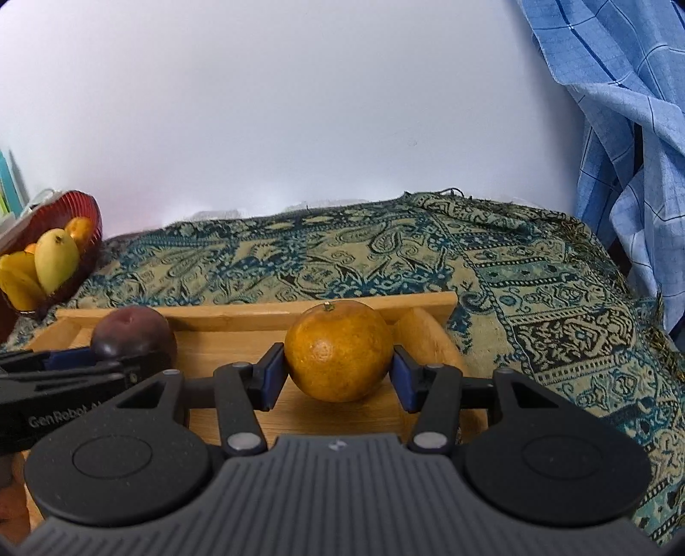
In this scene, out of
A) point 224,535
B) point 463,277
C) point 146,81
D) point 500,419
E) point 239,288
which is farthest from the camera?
point 146,81

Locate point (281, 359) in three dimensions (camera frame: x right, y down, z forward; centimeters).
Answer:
(-2.4, 3.5, 12.7)

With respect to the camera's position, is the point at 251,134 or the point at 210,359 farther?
the point at 251,134

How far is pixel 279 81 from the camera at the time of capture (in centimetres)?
39.1

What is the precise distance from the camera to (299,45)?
0.358m

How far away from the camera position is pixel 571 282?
0.236 m

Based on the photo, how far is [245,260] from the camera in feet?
1.062

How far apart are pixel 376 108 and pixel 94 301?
437 millimetres

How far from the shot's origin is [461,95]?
0.388 meters

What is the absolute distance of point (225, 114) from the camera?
1.373 feet

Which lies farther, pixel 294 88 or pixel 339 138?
pixel 339 138

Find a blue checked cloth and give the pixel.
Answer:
[621, 128]

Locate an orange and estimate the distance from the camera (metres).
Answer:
(338, 351), 0.120 metres

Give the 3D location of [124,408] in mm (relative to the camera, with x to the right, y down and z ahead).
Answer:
(-56, 35, 64)

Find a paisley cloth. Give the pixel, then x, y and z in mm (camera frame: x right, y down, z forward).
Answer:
(535, 300), at (160, 22, 224)

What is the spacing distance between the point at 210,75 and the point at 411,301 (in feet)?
1.412

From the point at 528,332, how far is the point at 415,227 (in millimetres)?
181

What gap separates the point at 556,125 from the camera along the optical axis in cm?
39.3

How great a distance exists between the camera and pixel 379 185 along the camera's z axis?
1.560 feet

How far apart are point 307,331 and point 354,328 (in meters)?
0.019
